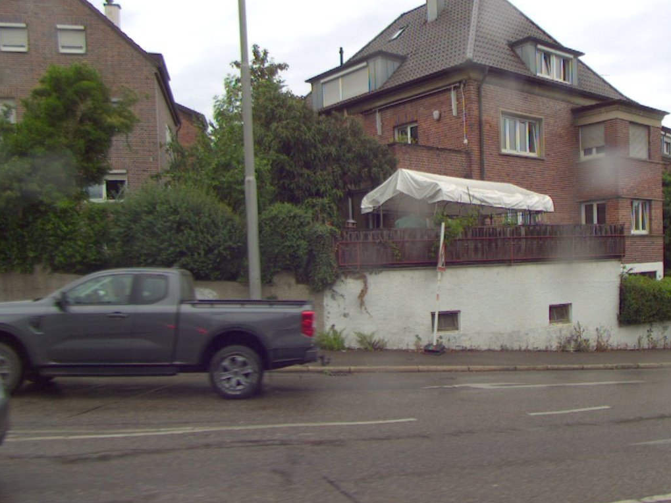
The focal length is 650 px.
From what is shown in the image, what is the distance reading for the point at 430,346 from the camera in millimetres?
15370

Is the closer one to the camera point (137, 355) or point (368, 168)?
point (137, 355)

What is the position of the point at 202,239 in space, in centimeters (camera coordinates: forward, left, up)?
(1527, 307, 25)

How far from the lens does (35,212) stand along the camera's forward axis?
16.1 m

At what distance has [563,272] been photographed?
55.7 ft

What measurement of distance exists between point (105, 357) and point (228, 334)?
1.72 meters

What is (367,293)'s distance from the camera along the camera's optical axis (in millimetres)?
15582

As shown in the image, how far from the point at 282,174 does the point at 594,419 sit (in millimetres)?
12281

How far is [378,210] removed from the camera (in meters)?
18.9

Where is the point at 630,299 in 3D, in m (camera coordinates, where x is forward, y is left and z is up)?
(17.68, -8.26, -1.29)

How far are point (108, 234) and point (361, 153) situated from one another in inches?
293

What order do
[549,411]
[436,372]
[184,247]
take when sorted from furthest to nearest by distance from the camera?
[184,247] > [436,372] > [549,411]

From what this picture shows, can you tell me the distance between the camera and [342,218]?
2176cm

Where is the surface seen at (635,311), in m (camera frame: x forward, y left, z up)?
(17.82, -8.48, -1.61)

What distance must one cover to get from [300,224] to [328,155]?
377 centimetres

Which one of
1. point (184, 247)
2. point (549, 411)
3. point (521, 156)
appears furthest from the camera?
point (521, 156)

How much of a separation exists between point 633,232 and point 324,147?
13.6 metres

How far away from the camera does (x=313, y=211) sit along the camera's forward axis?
18176 mm

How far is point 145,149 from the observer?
28.2 meters

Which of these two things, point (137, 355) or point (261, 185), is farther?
point (261, 185)

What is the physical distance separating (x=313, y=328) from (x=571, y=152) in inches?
748

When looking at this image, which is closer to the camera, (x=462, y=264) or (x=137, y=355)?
(x=137, y=355)

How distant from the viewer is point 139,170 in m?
28.2
